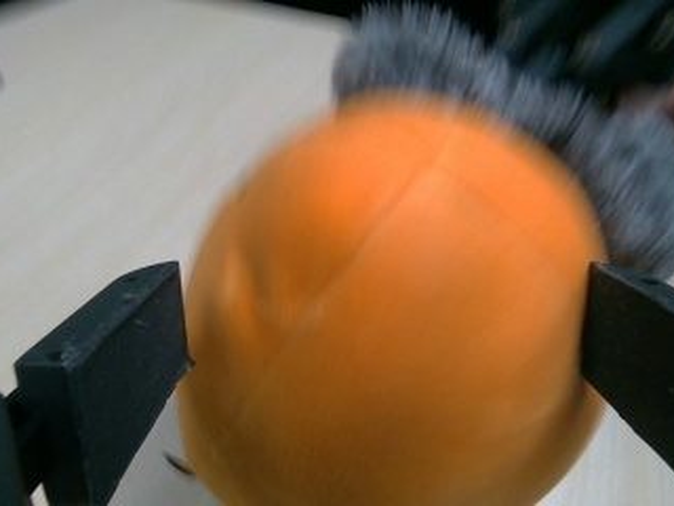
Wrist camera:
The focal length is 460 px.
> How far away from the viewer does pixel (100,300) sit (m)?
Pixel (100,300) sits about 0.074 metres away.
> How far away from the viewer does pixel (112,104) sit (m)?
Pixel (112,104) sits about 0.335 metres away.
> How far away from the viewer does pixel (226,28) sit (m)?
Pixel (226,28) sits about 0.439 metres away.
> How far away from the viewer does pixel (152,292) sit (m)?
Pixel (152,292) sits about 0.078 metres away.
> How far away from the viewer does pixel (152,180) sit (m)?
Pixel (152,180) sits about 0.277 metres away.
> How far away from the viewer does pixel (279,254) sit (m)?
Pixel (279,254) sits about 0.099 metres away.
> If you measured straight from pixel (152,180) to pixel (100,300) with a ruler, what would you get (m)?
Best guess: 0.222 metres.
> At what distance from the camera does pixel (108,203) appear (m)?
Approximately 0.261 metres.
